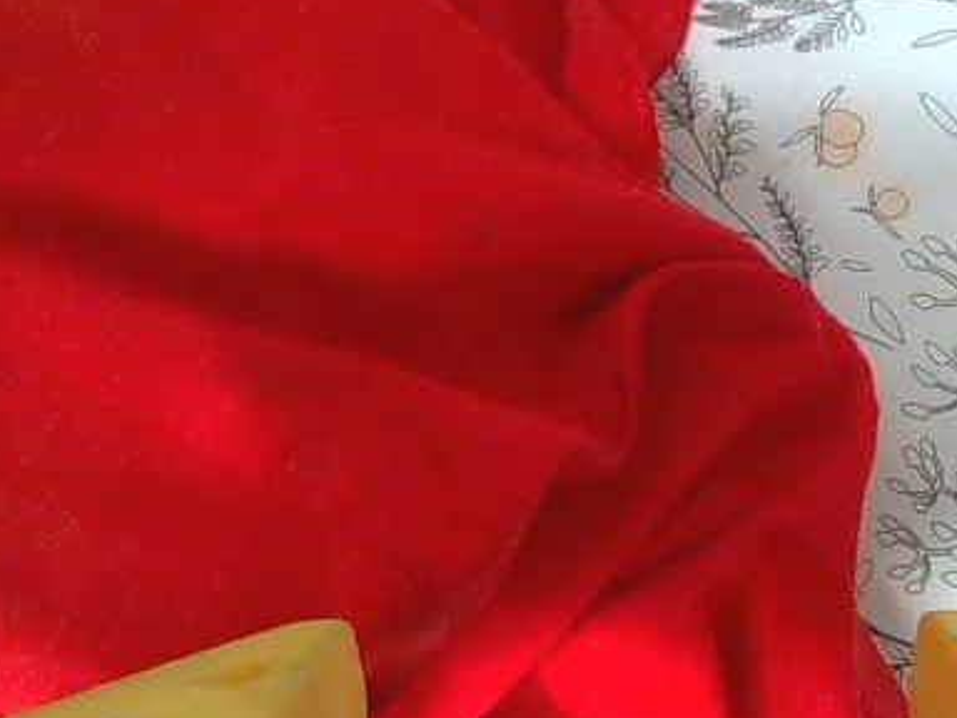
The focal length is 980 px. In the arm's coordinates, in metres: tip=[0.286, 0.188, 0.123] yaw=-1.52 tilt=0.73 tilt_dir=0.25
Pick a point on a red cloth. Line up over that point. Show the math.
Red cloth: pixel (265, 290)
Where the gripper would land: (712, 621)
Gap right in the picture ≈ -0.070 m
Gap up in the picture ≈ 0.054 m
Picture right, in the arm's axes = (cos(yaw), sin(yaw)) = (cos(-1.52), sin(-1.52)) = (0.051, -0.999)
Picture up, in the arm's axes = (-sin(yaw), cos(yaw)) = (0.999, 0.051)
Move = gap right · picture right + gap up · picture up = -0.070 · (0.051, -0.999) + 0.054 · (0.999, 0.051) = (0.050, 0.073) m
Goal = tip + move = (0.286, 0.188) + (0.050, 0.073) = (0.336, 0.261) m
Distance to move = √(0.050² + 0.073²) = 0.088 m
Lined up already (within 0.02 m)? 0.088 ≥ 0.02, so no
